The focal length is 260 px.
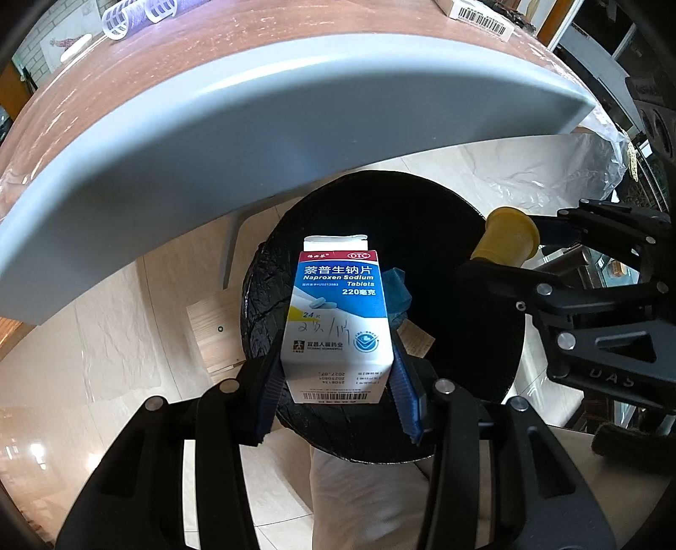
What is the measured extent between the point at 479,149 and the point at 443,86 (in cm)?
47.1

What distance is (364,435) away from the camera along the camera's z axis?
0.181 meters

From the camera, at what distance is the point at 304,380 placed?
0.105 meters

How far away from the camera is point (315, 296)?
0.405ft

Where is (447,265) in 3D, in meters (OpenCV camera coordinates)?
(0.124, -0.013, 0.270)

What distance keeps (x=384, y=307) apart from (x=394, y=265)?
212 millimetres

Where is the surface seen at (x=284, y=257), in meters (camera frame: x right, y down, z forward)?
(-0.039, -0.014, 0.195)

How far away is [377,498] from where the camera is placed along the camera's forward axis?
22.6cm

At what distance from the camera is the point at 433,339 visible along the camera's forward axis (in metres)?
0.278

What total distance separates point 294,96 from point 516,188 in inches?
20.08

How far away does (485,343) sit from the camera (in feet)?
0.721

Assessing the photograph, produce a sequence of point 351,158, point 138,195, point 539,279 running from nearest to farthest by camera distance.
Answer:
point 138,195 → point 351,158 → point 539,279

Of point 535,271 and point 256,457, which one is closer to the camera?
point 535,271

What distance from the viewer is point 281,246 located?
0.190m

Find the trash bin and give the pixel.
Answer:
[380,423]

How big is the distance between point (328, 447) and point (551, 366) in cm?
14.7

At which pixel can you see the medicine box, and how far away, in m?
[338,317], 0.113 m

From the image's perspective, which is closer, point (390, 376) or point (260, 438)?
point (260, 438)

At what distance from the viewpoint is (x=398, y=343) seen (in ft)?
0.345
